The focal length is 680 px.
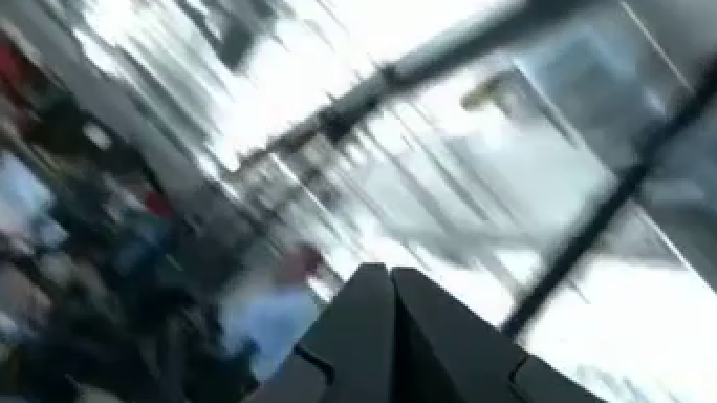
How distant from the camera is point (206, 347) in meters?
0.672

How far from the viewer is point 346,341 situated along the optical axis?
7.7 cm

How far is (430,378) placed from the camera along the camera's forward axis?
0.079 m

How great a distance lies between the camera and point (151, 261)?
27.01 inches

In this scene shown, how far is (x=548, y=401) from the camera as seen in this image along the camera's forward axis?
65 mm

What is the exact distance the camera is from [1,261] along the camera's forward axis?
1.760m

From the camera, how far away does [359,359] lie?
0.073m
